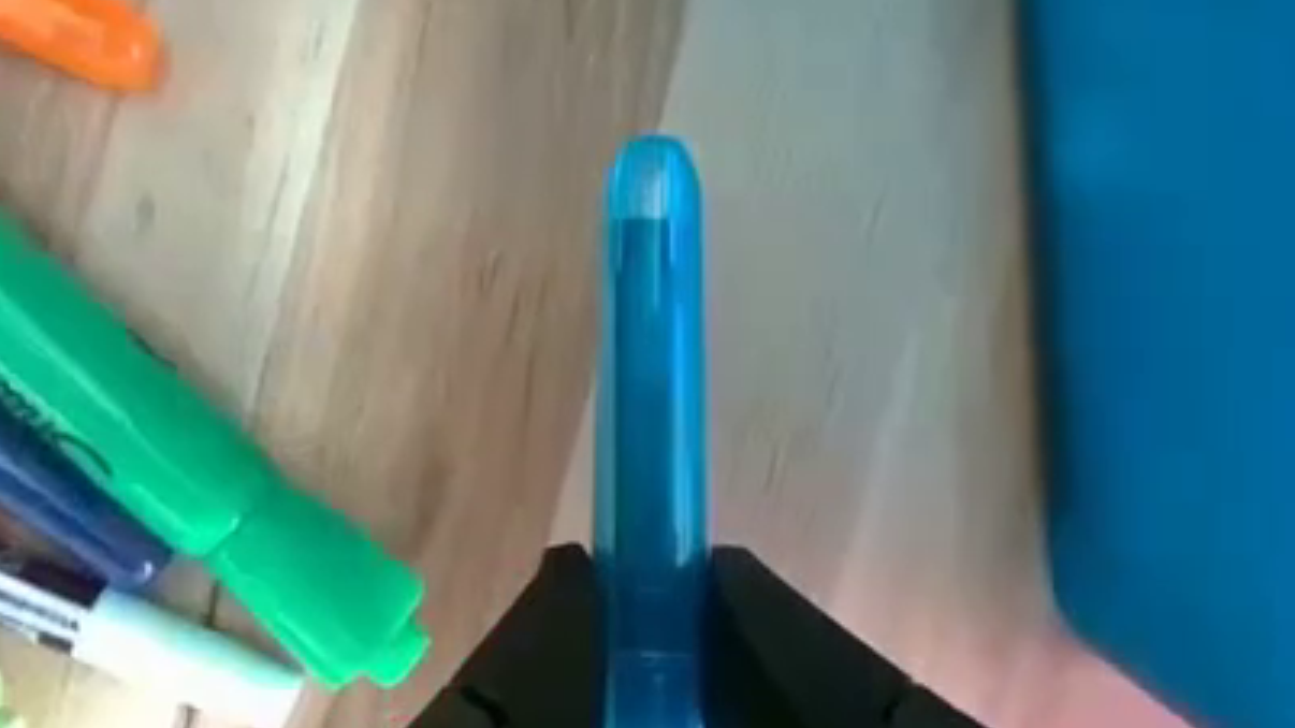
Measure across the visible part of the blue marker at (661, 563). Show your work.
Real size ≈ 1.0 cm
Opposite edges: (597, 563), (703, 563)
Apparent size = 703 - 597 = 106 px
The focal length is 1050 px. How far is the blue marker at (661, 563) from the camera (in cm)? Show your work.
Distance from the camera = focal length * real size / apparent size = 1050 * 1.0 / 106 = 9.9 cm
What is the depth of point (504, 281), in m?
0.15
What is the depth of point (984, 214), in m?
0.16
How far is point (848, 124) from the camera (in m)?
0.15
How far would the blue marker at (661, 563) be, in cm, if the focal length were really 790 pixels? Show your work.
Distance from the camera = focal length * real size / apparent size = 790 * 1.0 / 106 = 7.5 cm
